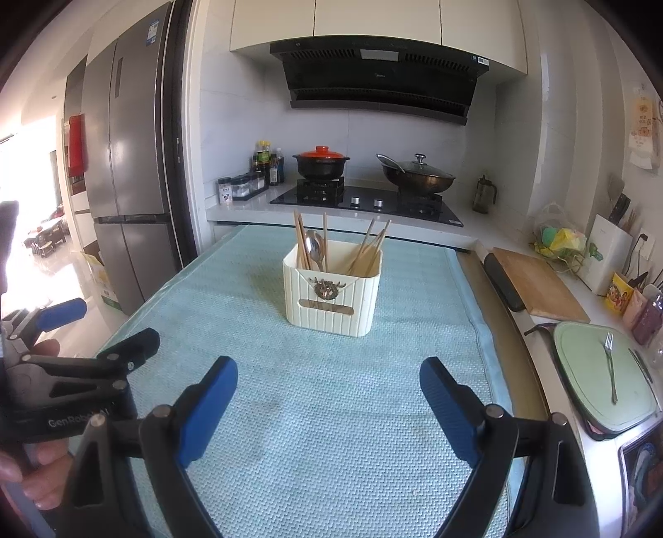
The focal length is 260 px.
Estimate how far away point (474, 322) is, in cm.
49.1
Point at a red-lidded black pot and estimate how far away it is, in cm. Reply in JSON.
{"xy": [318, 165], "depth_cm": 98.1}
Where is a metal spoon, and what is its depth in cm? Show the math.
Location: (314, 243)
Opposite edges: (312, 230), (316, 264)
Span in the image = sqrt((316 - 312)^2 + (264 - 230)^2) = 34 px
Actual span ≈ 6.8 cm
Distance from the camera = focal length * actual span / span in the image = 260 * 6.8 / 34 = 52.0 cm
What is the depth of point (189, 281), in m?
0.590
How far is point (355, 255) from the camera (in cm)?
50.2
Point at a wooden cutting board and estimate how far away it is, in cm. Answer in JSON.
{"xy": [542, 290], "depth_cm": 45.6}
